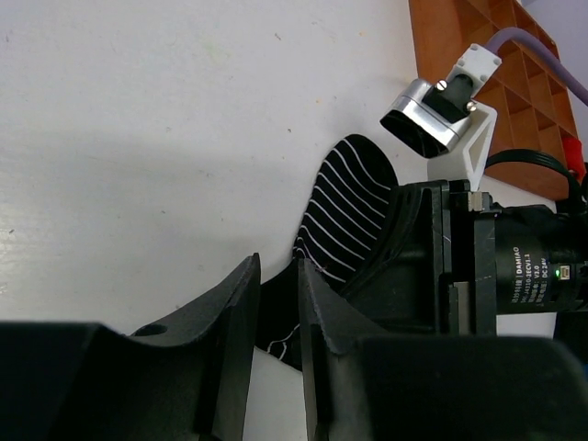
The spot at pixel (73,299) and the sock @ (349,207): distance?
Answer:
They're about 18.4 centimeters apart.
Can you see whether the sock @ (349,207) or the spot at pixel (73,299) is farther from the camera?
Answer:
The sock @ (349,207) is further away.
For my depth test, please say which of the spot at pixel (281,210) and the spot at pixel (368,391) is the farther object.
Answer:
The spot at pixel (281,210) is farther.
